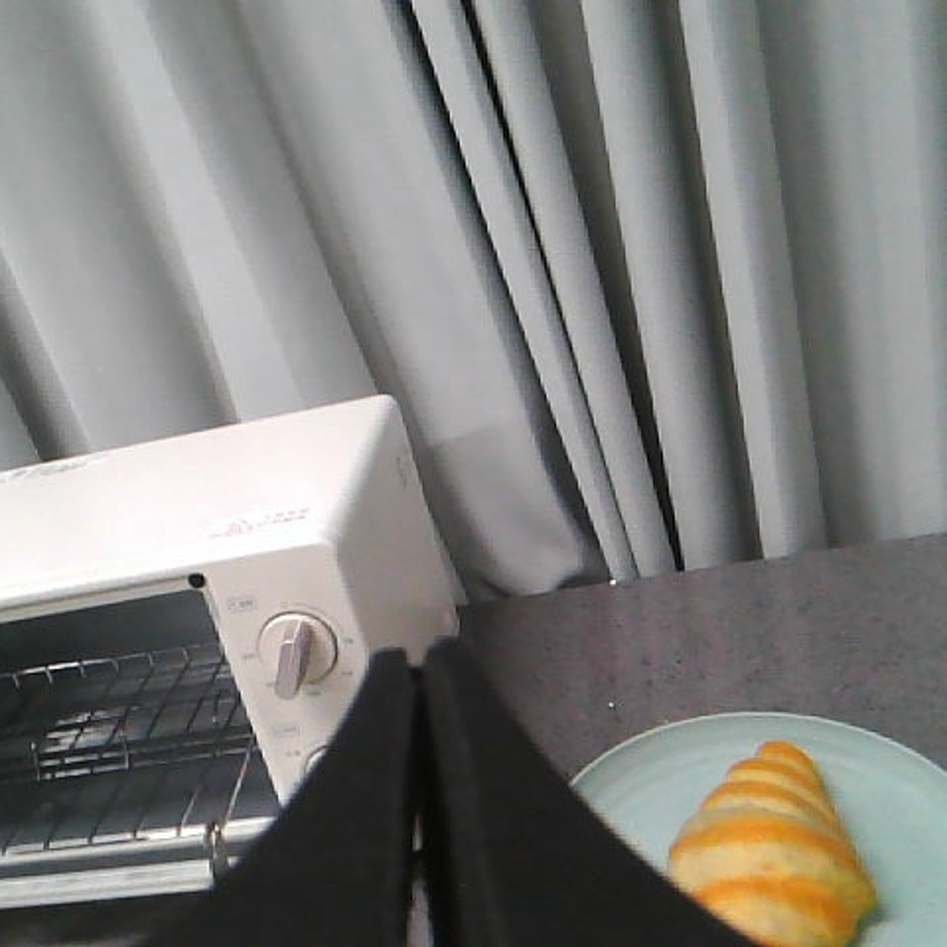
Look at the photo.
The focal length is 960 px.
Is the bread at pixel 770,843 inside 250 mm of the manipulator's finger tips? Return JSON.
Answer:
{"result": false}
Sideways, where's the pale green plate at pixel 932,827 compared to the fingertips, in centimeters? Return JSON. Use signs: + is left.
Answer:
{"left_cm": -23.1}
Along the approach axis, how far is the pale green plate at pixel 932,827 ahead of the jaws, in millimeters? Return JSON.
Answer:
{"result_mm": 250}
